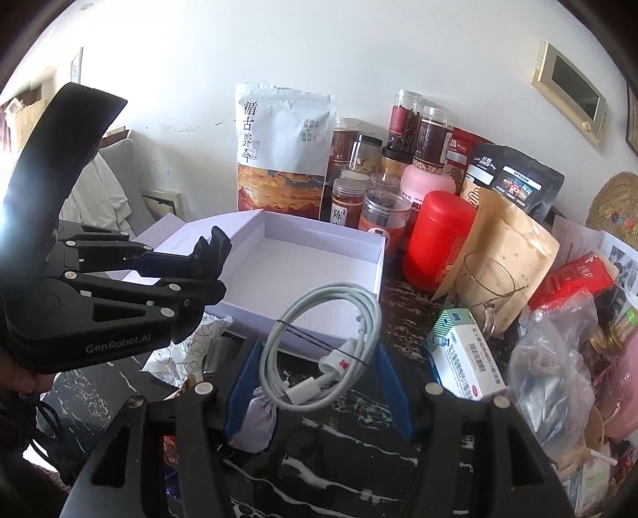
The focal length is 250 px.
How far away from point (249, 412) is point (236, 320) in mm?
112

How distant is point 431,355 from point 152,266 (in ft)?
1.055

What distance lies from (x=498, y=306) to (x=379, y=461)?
0.232 metres

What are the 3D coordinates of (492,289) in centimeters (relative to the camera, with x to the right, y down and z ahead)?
(26.3, 2.1, 30.0)

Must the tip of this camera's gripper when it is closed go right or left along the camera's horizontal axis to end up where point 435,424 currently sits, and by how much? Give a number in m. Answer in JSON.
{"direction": "right", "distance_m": 0.033}

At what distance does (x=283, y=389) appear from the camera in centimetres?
10.7

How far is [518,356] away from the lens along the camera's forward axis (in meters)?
0.199

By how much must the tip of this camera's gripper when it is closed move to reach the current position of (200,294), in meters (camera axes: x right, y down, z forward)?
(-0.076, -0.024, 0.015)

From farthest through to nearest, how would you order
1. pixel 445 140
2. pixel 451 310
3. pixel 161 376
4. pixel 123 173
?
pixel 123 173
pixel 445 140
pixel 451 310
pixel 161 376

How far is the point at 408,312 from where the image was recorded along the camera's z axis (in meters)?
0.357

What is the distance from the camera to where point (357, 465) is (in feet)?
0.621

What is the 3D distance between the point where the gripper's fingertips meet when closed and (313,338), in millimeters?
128

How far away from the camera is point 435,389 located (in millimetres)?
71

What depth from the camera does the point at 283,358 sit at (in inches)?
11.08

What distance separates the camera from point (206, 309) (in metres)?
0.281

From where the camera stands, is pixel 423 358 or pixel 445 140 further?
pixel 445 140

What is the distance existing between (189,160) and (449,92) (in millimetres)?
833

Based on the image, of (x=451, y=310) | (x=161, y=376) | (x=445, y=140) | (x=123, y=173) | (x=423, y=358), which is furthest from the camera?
(x=123, y=173)

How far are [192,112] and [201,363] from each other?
2.623ft

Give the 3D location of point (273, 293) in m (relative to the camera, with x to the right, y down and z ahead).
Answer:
(-0.064, 0.026, 0.357)

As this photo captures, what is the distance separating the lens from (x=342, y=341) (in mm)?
243

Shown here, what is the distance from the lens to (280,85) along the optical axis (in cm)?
48.4

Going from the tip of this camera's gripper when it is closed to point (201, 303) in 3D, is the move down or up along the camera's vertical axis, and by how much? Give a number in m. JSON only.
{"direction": "up", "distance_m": 0.019}

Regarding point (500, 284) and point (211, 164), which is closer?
point (500, 284)

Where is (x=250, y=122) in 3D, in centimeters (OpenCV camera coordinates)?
(-11.9, -27.1, 36.2)

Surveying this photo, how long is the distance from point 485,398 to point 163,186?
117.9 cm

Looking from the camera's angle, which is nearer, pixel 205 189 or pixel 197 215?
pixel 205 189
